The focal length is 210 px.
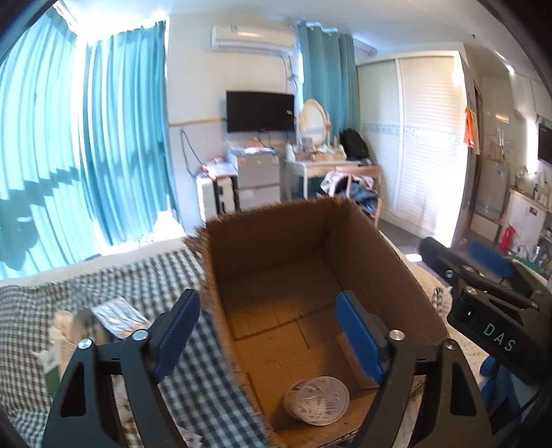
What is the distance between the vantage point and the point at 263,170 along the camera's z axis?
1772 mm

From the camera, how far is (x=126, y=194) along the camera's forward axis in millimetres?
1736

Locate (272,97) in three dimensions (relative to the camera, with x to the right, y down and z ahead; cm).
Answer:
(5.6, -139.2, 180.9)

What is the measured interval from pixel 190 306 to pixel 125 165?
2147mm

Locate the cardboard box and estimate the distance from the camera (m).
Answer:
(372,262), 0.285 m

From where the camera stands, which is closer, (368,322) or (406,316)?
(368,322)

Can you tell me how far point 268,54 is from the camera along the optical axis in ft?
5.327

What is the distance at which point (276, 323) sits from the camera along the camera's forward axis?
0.309 metres

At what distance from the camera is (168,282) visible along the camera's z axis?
1.138ft

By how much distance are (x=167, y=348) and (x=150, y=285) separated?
327 millimetres

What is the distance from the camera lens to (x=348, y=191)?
154.8cm

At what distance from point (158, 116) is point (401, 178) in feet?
8.569

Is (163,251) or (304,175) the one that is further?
(304,175)

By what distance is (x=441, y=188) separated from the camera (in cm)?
156.0

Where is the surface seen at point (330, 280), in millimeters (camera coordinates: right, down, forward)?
(114, 80, 367)

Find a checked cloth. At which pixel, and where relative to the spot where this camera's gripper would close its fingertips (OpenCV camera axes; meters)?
[165, 276], offset (-0.190, 0.040, 0.232)

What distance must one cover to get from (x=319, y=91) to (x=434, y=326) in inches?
99.24

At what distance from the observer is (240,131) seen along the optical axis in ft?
6.049

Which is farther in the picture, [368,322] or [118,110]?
[118,110]

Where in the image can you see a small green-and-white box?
(51,362)

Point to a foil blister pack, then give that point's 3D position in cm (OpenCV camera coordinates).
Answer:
[121,317], at (-22.3, 12.4, 25.2)

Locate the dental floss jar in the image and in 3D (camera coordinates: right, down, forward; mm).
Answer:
(316, 396), at (55, 178, 182)
